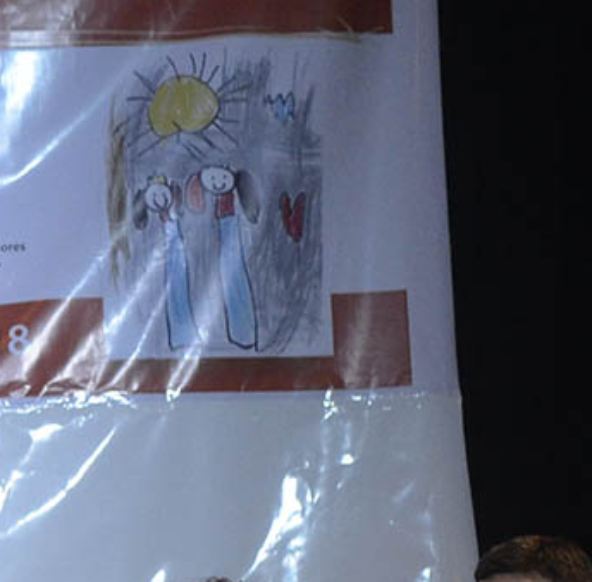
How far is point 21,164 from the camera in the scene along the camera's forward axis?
25.1 feet

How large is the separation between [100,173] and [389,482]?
865 millimetres

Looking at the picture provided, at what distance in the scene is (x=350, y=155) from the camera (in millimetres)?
7670

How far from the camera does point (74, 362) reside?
7.57 meters

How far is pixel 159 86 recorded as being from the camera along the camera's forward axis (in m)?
7.68

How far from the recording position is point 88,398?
24.8 ft

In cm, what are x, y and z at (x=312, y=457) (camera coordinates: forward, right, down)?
(756, 3, 33)

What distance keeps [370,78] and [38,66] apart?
2.22 ft

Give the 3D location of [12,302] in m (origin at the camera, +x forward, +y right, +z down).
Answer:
(7.58, -0.57, 0.02)

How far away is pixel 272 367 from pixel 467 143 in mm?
681

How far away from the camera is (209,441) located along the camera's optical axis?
7.55 m

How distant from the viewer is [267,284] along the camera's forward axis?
765 cm

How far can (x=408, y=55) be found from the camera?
7722 mm

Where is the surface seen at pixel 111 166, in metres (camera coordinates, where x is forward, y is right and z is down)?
(7.67, -0.38, -0.25)

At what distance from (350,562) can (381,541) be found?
2.9 inches

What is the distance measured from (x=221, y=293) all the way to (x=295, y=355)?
196 millimetres

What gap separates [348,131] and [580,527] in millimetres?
939

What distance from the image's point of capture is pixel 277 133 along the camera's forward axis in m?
7.67
